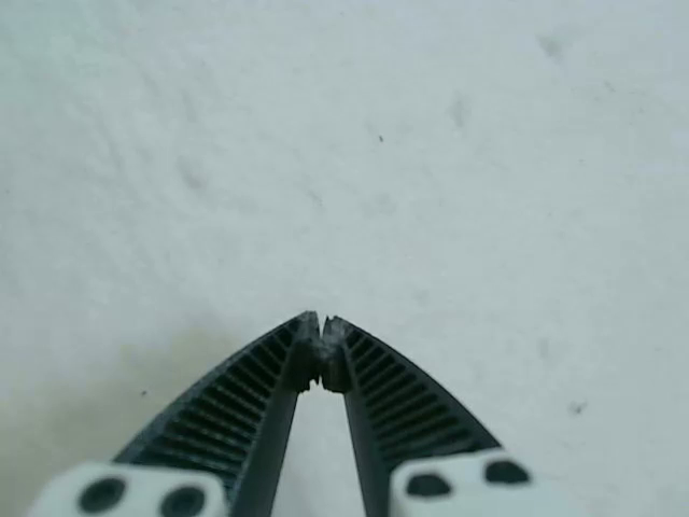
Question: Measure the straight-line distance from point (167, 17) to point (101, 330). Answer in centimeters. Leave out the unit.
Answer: 14.7

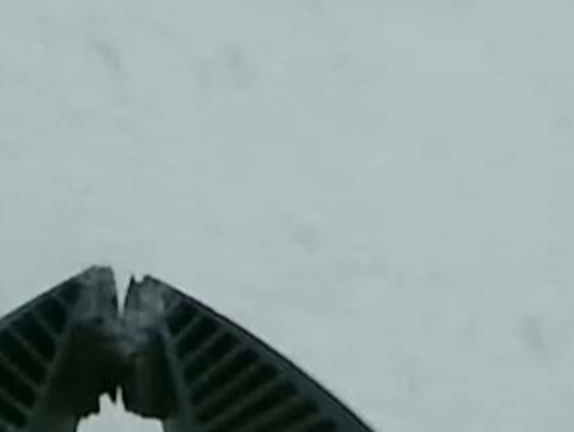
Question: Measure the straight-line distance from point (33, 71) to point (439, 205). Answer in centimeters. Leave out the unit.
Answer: 10.9

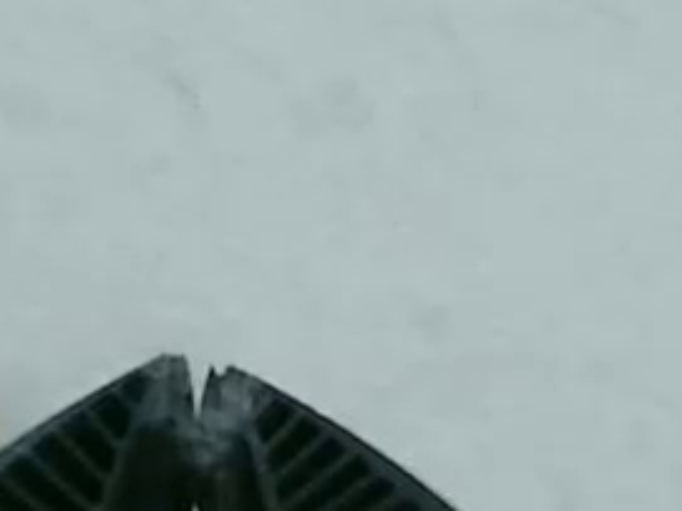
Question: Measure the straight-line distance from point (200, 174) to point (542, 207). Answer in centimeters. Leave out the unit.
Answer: 7.1

